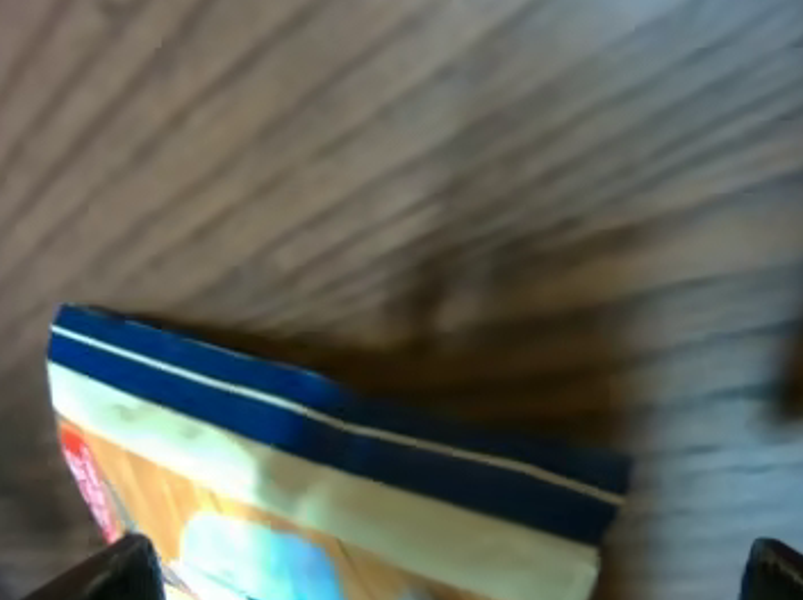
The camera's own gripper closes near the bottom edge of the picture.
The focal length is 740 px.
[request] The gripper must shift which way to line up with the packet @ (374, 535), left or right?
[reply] left
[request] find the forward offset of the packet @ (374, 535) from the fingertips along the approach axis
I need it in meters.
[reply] 0.009
